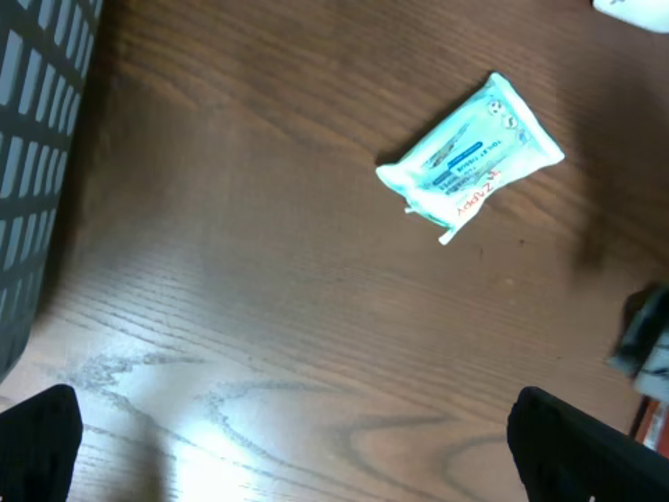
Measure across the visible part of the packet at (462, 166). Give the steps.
Real span ≈ 12.1 cm
Edges: (407, 209), (532, 113)
Span in the image = sqrt((532 - 407)^2 + (209 - 113)^2) = 158 px
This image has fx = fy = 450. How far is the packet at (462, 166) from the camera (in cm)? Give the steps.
Distance from the camera = focal length * real span / span in the image = 450 * 12.1 / 158 = 34.5 cm
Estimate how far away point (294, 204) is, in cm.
35.2
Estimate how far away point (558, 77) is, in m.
0.380
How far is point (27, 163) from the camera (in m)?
0.215
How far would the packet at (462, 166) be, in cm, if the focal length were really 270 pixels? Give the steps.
Distance from the camera = focal length * real span / span in the image = 270 * 12.1 / 158 = 20.7 cm
